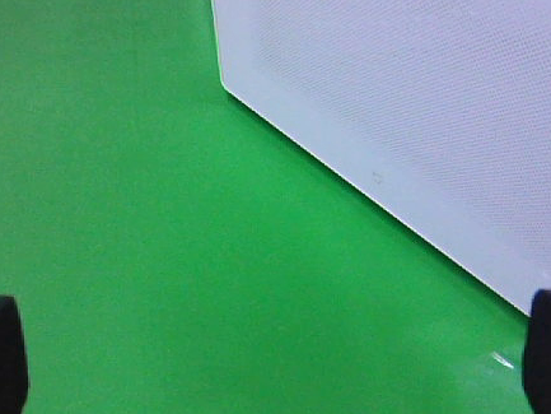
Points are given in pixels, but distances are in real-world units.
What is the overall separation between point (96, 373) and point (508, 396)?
0.24 meters

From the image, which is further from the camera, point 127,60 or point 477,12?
point 127,60

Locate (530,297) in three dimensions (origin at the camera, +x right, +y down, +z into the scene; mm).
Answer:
(153, 54, 383)

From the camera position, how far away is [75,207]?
476mm

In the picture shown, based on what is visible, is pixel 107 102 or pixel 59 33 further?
pixel 59 33

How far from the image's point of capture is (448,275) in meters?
0.42

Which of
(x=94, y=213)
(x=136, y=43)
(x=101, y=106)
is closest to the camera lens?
(x=94, y=213)

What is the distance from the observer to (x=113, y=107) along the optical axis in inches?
21.65

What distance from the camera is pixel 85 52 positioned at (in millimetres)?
603

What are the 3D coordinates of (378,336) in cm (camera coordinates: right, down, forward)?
(6.4, 8.1, 39.7)

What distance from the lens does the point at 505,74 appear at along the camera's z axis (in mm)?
305

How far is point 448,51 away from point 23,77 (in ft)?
1.37

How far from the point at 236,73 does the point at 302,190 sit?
11.9 cm

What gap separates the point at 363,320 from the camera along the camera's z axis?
0.41 m

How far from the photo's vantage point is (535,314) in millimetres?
120

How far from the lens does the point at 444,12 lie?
1.027ft

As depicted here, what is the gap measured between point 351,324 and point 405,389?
51 mm

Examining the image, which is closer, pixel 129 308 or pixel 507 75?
pixel 507 75

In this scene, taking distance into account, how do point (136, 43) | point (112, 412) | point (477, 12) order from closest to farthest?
point (477, 12)
point (112, 412)
point (136, 43)

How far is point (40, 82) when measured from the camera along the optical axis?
1.892 feet

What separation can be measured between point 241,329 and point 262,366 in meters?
0.03

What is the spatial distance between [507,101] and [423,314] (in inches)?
6.06

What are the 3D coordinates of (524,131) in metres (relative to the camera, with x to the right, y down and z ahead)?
(0.125, -0.038, 0.315)
